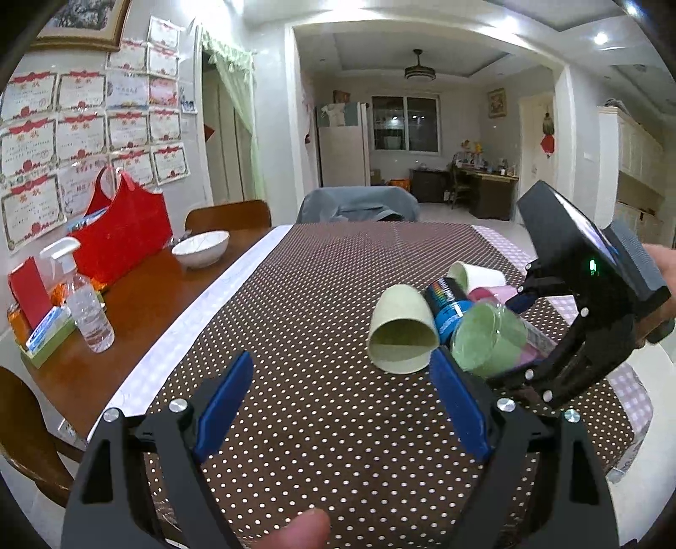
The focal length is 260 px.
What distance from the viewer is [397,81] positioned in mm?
3720

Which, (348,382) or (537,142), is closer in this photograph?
(348,382)

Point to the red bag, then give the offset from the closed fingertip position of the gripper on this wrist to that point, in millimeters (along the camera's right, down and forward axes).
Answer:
[127,236], offset (-695, -185, 500)

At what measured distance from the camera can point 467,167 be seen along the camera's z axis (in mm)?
3808

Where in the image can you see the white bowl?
(200, 249)

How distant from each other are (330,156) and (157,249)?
3282mm

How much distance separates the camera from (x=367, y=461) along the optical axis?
0.615 feet

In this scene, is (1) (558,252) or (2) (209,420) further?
(1) (558,252)

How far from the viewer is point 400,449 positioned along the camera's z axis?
196 mm

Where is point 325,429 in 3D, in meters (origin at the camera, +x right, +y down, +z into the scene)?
(-0.014, 0.141, 0.222)

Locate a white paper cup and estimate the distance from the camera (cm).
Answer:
[473,274], 35.3 cm

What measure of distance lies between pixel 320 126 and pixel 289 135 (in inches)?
60.85

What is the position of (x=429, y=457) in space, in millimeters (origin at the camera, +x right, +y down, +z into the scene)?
(81, 158, 185)

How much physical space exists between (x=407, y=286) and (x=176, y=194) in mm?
1337

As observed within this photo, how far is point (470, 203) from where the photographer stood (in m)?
3.711

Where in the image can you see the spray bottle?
(84, 303)

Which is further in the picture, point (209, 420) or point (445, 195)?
point (445, 195)

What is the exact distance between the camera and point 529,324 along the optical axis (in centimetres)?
18.7

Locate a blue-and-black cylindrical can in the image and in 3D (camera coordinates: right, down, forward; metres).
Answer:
(448, 313), at (0.129, 0.036, 0.288)

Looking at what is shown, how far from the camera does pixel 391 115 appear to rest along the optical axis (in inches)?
161.61

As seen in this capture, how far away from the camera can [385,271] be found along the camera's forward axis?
51.1 centimetres

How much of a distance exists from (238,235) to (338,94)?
359.0 centimetres
